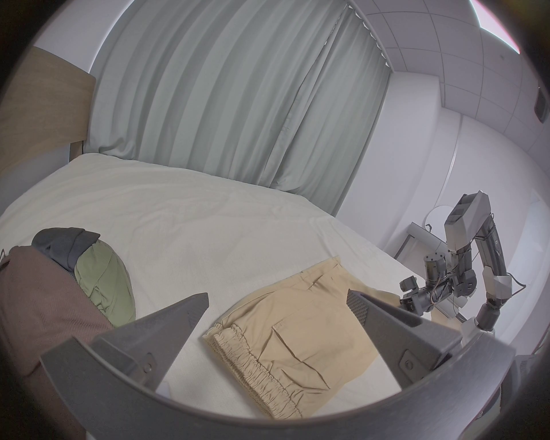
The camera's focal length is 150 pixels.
(1) how far away is the surface at <222, 91> from the camera in this shot
(in meters) Answer in a sentence.
Solution: From where the picture was taken, the surface at <222, 91> is about 0.77 m away.
(2) the depth at the surface at <280, 161> in meters? Answer in a sentence.
Solution: The range from the camera to the surface at <280, 161> is 1.27 m.
(3) does the surface at <355, 280> exceed 0.58 m in distance from the camera
Return a boolean.
Solution: False
(4) Distance between the surface at <222, 91> and the surface at <355, 280> please
(in meters) Answer in a sentence.
Solution: Measured point to point, the surface at <222, 91> and the surface at <355, 280> are 1.26 m apart.
(5) How far away does the surface at <359, 154> sit from the point where this was shot in meters? Answer in a sentence.
Solution: The z-distance from the camera to the surface at <359, 154> is 1.80 m.
(6) Using depth, how far is the surface at <404, 153> from the surface at <242, 85> in meters? Answer in a sentence.
Solution: From the surface at <404, 153> to the surface at <242, 85> it is 2.06 m.
